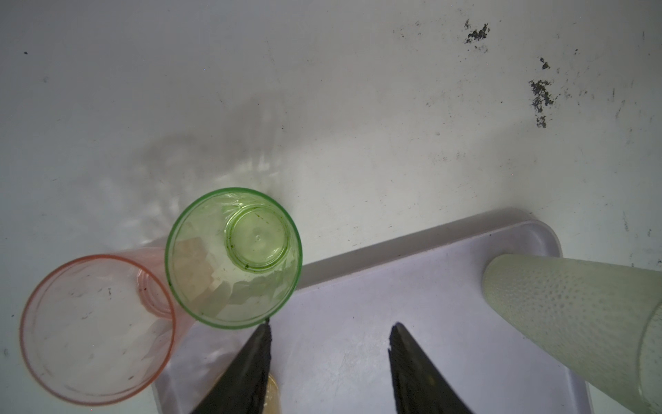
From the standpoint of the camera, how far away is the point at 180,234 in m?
0.131

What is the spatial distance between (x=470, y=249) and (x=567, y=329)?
0.085m

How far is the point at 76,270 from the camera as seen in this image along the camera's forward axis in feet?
0.411

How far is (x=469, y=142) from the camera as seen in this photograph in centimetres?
22.9

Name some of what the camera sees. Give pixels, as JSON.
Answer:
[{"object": "green glass", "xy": [233, 258]}, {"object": "pink glass", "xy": [97, 329]}]

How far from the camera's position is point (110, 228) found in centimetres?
19.1

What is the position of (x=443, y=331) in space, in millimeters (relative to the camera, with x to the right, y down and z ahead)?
(110, 116, 224)

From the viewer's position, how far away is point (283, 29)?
208 mm

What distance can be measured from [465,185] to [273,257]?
19.4 centimetres

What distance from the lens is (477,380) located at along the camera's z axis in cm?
22.8

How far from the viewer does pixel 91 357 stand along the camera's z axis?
13.8 centimetres

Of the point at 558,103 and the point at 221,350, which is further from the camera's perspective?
the point at 558,103

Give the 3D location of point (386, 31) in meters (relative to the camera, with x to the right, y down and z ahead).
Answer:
(0.054, -0.150, 0.220)

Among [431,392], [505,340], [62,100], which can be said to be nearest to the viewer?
[431,392]

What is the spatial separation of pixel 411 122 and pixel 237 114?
0.525 ft

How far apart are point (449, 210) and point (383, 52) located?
0.505 feet

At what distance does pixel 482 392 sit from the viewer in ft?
0.751

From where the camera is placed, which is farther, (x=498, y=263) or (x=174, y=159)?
(x=498, y=263)
